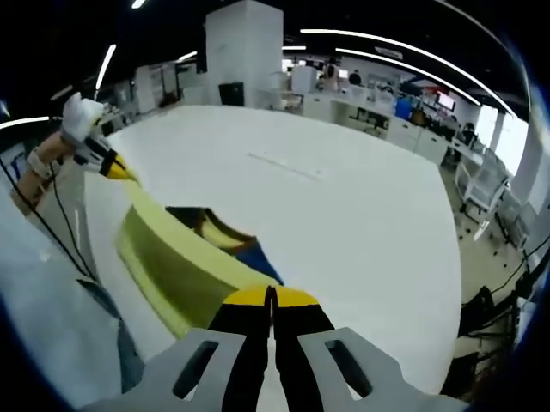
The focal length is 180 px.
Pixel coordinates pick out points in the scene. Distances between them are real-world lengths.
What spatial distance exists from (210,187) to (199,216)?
0.118 metres

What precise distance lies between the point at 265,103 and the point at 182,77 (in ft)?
13.938

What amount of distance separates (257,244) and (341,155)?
0.477 m

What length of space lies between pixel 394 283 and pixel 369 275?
56mm

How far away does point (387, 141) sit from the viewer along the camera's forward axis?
5.799ft

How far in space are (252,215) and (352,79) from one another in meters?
6.626

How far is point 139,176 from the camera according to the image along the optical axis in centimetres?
52.5

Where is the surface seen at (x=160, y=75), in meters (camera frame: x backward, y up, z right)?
(-3.986, 4.369, -3.672)

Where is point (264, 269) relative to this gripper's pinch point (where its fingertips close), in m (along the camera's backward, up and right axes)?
(-0.157, -0.047, -0.023)

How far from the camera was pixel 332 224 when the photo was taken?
1.191ft

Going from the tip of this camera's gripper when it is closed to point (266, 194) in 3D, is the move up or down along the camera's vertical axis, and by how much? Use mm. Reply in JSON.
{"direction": "up", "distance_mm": 85}

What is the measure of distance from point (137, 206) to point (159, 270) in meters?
0.115

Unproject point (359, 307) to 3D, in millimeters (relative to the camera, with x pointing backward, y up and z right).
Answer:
(-228, -157, 137)

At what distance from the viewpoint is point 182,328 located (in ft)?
0.648

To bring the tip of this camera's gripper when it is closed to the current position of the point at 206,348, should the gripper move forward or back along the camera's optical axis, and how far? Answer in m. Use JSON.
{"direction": "back", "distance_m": 0.075}

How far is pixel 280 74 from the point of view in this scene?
84.32 inches

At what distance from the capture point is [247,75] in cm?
229.2

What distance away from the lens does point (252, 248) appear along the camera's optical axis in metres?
0.313

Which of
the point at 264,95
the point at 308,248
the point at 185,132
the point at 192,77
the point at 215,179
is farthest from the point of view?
the point at 192,77

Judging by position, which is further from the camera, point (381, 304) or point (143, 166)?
point (143, 166)

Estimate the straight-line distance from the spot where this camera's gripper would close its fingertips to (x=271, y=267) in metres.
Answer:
0.168

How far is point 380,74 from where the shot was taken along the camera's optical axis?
3921mm

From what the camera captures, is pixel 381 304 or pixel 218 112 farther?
pixel 218 112

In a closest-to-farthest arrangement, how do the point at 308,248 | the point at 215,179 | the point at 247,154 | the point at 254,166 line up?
1. the point at 308,248
2. the point at 215,179
3. the point at 254,166
4. the point at 247,154

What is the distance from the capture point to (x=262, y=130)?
798 mm

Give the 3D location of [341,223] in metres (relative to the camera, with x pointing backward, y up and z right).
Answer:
(-0.365, -0.035, 0.148)

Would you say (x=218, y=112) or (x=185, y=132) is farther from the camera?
(x=218, y=112)
